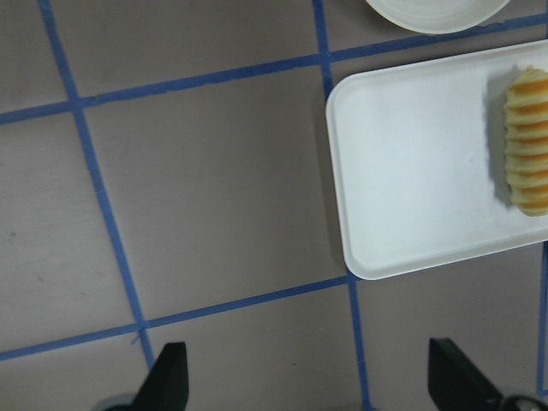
1. Report the distance the bread at (526,107) lies ahead of the fingertips along the gripper's heading. Answer in inches.
About 9.5 in along the axis.
2. Fingertips to the plate at (415,128): how far? Answer in inches.
12.5 in in a straight line.
3. Say the move that gets the fingers lined up with the bread at (526,107). Answer in inches.
It needs 9.2 in to the right and 5.3 in up.
